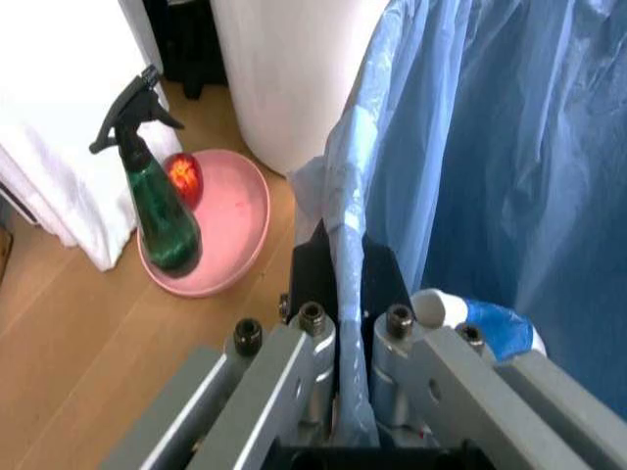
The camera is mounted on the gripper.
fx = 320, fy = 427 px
[request] Tell me the distance from the camera to the green spray bottle at (x=158, y=202).
[A] 27 cm
[B] 60 cm
[C] 40 cm
[reply] [C]
[request] what is distance of the pink dish at (x=230, y=231) to the camera
[A] 85 cm
[B] 141 cm
[C] 51 cm
[D] 235 cm
[reply] [C]
[request] how far away is pixel (x=56, y=141) from the camera in this shot
[A] 68 cm
[B] 20 cm
[C] 37 cm
[reply] [C]
[request] Estimate the distance from the camera to pixel (x=133, y=367).
[A] 43 cm
[B] 89 cm
[reply] [A]
[request] Quick one: depth of pixel (x=150, y=56)?
[A] 61 cm
[B] 97 cm
[reply] [A]
[request] How far is the green spray bottle at (x=158, y=202) to the pink dish at (x=230, y=231)?
[A] 6 cm
[B] 13 cm
[reply] [B]
[request] Guess how far pixel (x=24, y=207) is from the lens.
[A] 88 cm
[B] 48 cm
[reply] [B]
